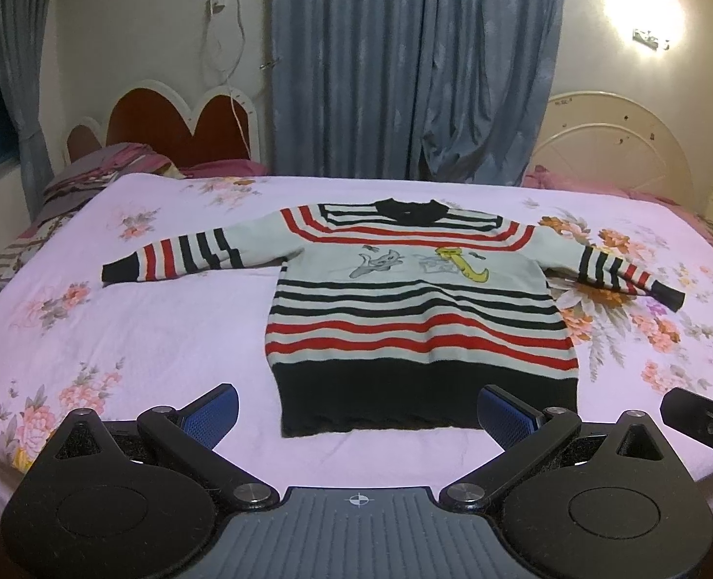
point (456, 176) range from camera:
70 inches.
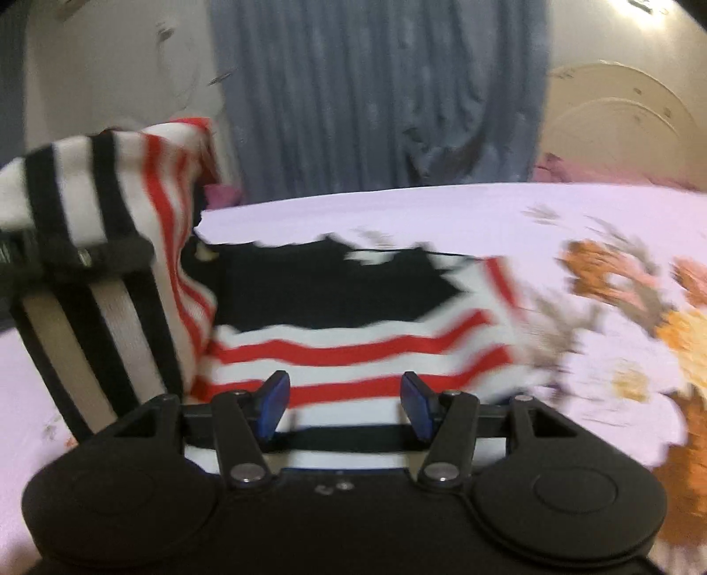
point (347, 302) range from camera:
11 inches.
